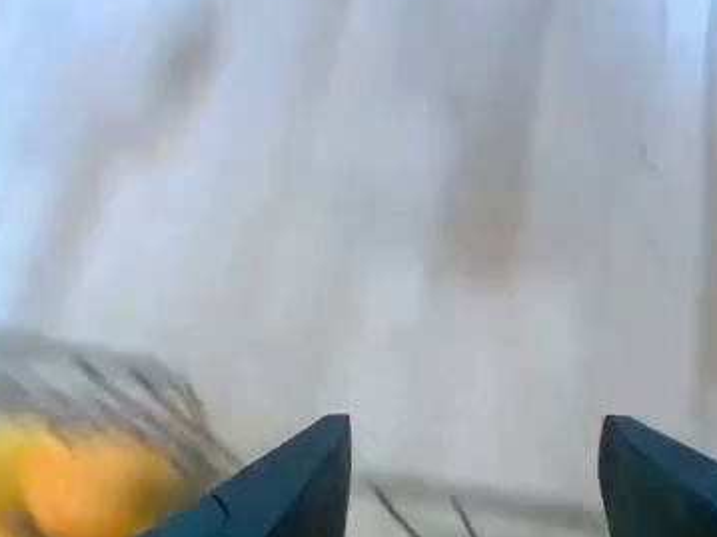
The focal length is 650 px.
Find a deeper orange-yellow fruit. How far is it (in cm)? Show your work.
Position in the image: (104, 486)
Opposite edges: (34, 524), (151, 451)
Apparent size = √((151 − 34)² + (524 − 451)²) = 138 px
Physical size ≈ 6.2 cm
Depth = focal length × physical size / apparent size = 650 × 6.2 / 138 = 29.2 cm
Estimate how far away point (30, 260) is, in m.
0.420
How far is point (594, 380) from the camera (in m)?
0.323
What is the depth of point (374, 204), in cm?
38.3
